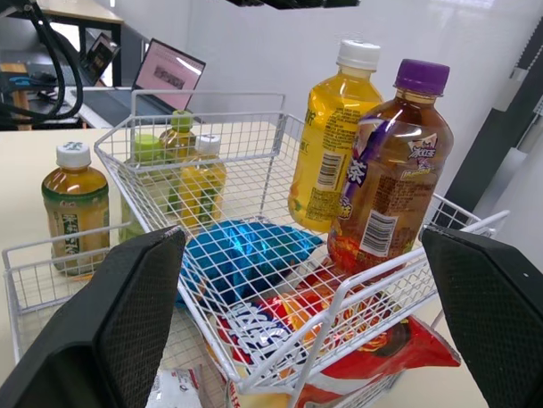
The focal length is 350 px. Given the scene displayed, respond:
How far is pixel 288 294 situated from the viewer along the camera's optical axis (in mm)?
306

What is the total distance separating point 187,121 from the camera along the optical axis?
1.170 ft

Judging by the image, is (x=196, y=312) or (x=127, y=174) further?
(x=127, y=174)

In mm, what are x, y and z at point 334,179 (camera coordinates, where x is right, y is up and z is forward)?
(51, 20, 278)

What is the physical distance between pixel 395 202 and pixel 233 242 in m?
0.16

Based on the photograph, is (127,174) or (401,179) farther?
(127,174)

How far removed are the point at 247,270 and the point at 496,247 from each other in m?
0.27

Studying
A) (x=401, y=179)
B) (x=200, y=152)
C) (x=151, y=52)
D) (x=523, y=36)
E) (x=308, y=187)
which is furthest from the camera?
(x=151, y=52)

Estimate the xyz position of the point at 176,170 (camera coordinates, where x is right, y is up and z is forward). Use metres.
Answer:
(-0.104, 0.036, 0.383)

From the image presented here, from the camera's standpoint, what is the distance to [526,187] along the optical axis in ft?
2.20

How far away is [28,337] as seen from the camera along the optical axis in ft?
1.05

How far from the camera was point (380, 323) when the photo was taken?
8.39 inches

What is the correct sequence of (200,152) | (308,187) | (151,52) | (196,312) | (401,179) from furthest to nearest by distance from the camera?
(151,52) → (200,152) → (308,187) → (401,179) → (196,312)

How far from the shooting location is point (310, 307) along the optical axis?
28.7cm

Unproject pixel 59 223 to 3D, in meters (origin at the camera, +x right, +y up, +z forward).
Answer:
(-0.214, -0.020, 0.354)

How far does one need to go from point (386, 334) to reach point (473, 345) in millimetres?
186

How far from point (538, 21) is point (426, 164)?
62.0 cm

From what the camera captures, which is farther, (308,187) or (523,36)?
(523,36)

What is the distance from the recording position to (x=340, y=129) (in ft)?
0.85

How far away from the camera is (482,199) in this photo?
69.9cm

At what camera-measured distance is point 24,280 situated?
374 millimetres

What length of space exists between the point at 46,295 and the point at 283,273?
0.804 ft

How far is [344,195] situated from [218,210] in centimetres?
23.7
